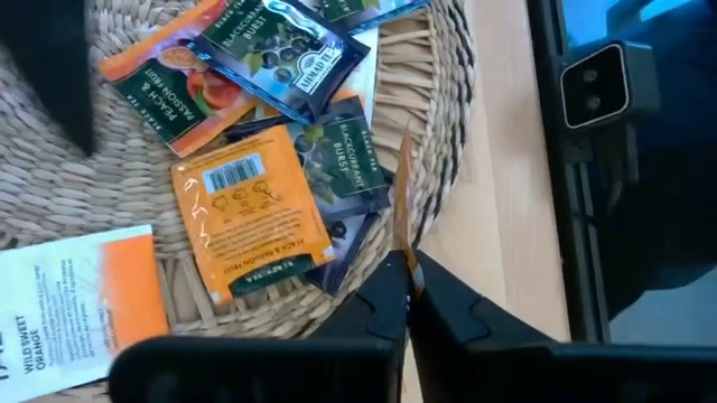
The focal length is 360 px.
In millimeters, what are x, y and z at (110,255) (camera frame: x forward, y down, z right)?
(171, 24, -120)

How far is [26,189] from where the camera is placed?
0.560 feet

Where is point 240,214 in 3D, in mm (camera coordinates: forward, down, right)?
(180, 5, -60)

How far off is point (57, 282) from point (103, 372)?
46mm

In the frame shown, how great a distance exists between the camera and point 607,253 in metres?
0.248

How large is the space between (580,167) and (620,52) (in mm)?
75

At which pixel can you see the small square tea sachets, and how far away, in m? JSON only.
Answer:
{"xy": [252, 213], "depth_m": 0.180}

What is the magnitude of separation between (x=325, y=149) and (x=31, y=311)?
0.506 ft

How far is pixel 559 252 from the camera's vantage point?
24.3 centimetres

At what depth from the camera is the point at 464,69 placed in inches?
9.38

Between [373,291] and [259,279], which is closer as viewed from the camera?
[373,291]

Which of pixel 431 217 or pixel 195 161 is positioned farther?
pixel 431 217

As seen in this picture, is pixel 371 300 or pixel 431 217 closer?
pixel 371 300

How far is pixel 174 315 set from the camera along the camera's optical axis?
0.179 metres

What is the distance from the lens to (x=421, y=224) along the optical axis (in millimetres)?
215

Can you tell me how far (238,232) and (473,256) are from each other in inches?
5.47

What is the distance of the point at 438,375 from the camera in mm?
69

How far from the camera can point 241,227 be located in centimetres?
17.9
